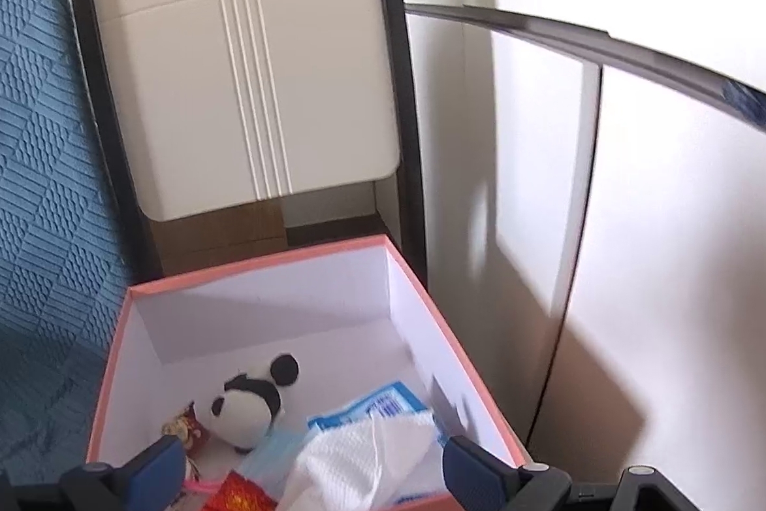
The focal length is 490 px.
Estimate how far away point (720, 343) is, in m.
0.251
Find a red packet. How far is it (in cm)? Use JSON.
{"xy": [239, 508], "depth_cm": 37.5}
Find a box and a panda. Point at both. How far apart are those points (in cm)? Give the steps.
Box: at (345, 308), depth ≈ 58.8 cm
Panda: at (239, 417), depth ≈ 44.7 cm
Offset in the image plane ≈ 15.2 cm
Depth offset = 58.8 - 44.7 = 14.1 cm
Distance = √(offset in the image plane² + depth offset²) = √(15.2² + 14.1²) = 20.7 cm
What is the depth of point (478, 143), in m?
0.620
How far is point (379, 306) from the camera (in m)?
0.595
